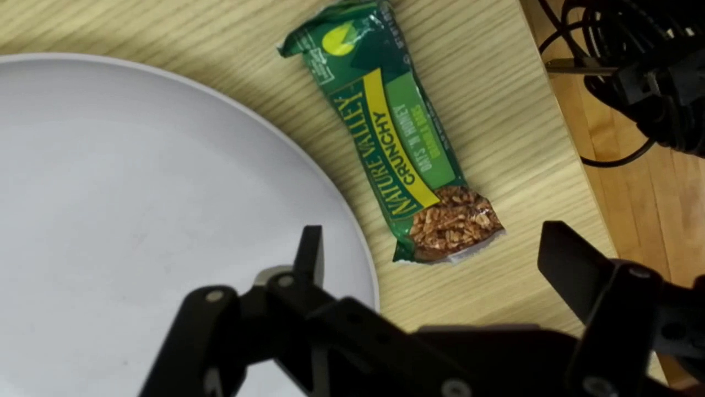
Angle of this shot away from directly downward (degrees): 23°
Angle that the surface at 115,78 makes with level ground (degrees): 22°
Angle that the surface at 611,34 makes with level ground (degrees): 82°
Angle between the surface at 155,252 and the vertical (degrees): 89°
